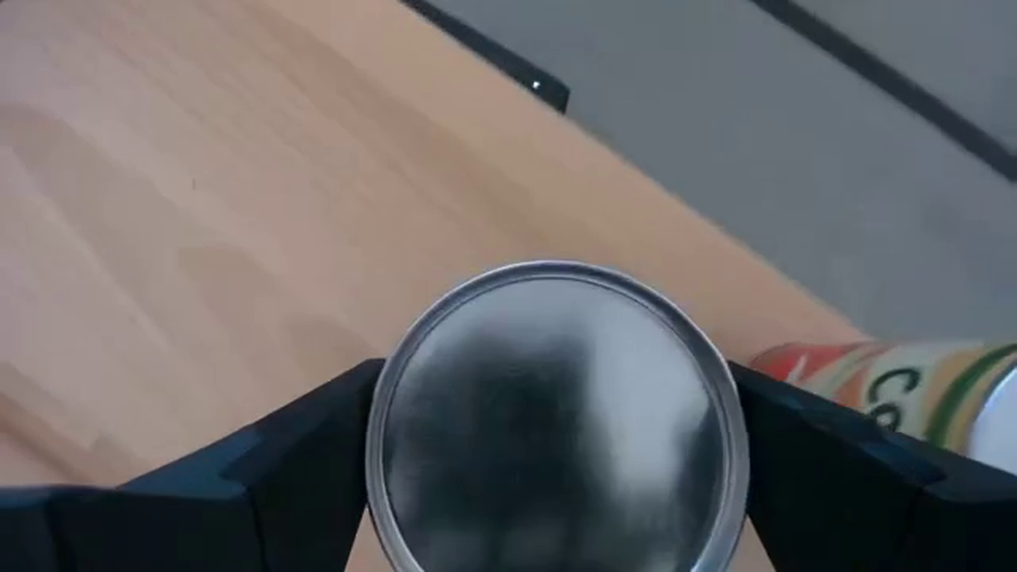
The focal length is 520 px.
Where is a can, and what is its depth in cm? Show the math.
Pixel: (556, 458)
Opposite edges: (369, 416), (741, 416)
Size in pixels = 741 - 369 = 372 px
Actual size ~ 6.3 cm
Depth = focal length * actual size / size in pixels = 520 * 6.3 / 372 = 8.8 cm
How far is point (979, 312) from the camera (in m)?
1.187
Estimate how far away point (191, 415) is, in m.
0.185
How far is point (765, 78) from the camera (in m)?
1.244
